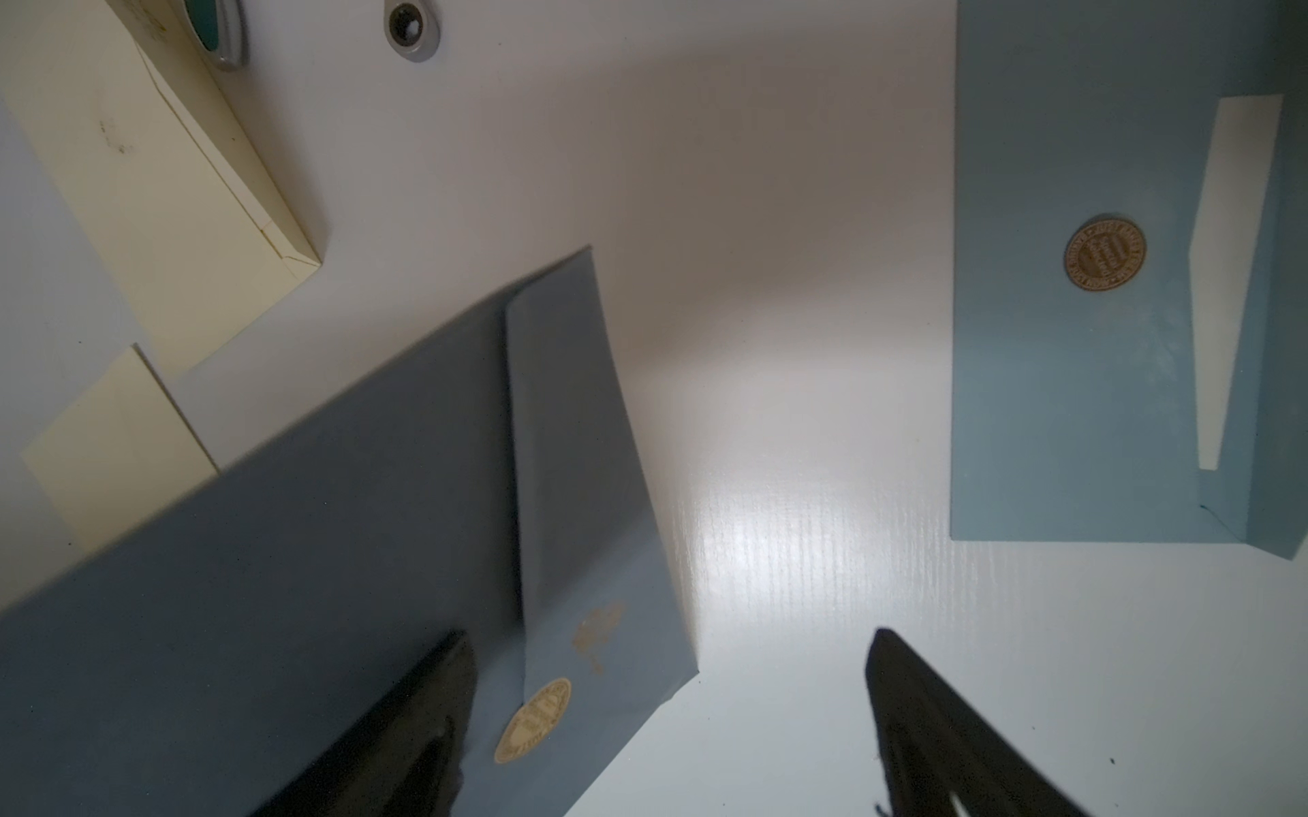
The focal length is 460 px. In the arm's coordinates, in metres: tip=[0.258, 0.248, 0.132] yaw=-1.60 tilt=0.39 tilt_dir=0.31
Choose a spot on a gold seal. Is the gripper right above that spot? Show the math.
Gold seal: at (1106, 248)
Going straight down, the gripper lands at: (702, 486)
Offset right in the image ≈ 0.162 m
Offset up in the image ≈ 0.102 m
Image right, in the arm's axes = (cos(yaw), sin(yaw)) = (cos(-1.60), sin(-1.60)) = (-0.029, -1.000)
Image up, in the arm's axes = (-sin(yaw), cos(yaw)) = (1.000, -0.029)
Move = offset right × image right + offset up × image up = 0.162 × (-0.029, -1.000) + 0.102 × (1.000, -0.029) = (0.097, -0.165) m
Target = tip + move = (0.258, 0.248) + (0.097, -0.165) = (0.355, 0.083) m
Length of the move = √(0.097² + (-0.165)²) = 0.191 m
Lined up (within 0.02 m)? 0.191 ≥ 0.02, so no
